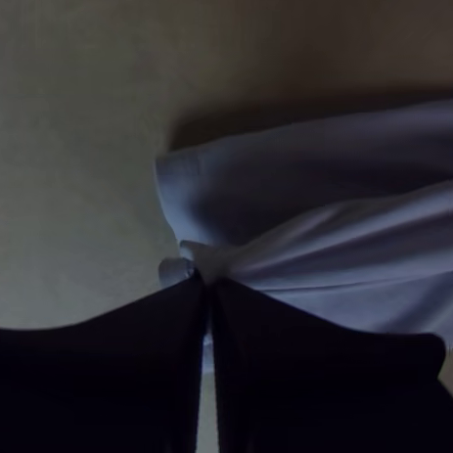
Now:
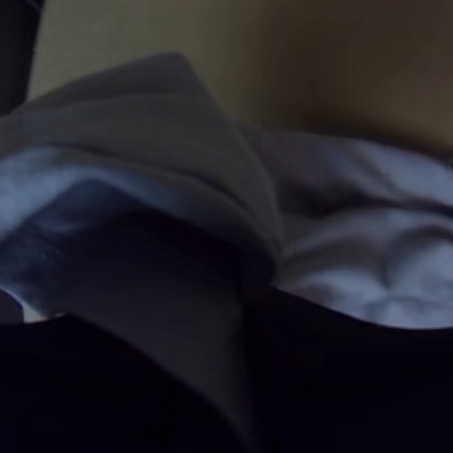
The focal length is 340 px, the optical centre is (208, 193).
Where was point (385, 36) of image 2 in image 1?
[28, 49]
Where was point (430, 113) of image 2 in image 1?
[113, 110]
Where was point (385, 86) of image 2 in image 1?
[38, 117]
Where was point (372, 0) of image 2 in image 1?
[12, 11]
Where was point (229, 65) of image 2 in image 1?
out of view
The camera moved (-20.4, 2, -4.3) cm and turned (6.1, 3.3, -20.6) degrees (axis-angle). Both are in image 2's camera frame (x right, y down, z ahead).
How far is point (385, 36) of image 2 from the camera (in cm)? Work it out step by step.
Same point in image 1: (28, 49)
Lens distortion: too large to triangulate
Depth ≈ 20.2 cm
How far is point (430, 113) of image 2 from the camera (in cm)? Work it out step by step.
Same point in image 1: (113, 110)
Lens distortion: too large to triangulate
Depth ≈ 20.4 cm
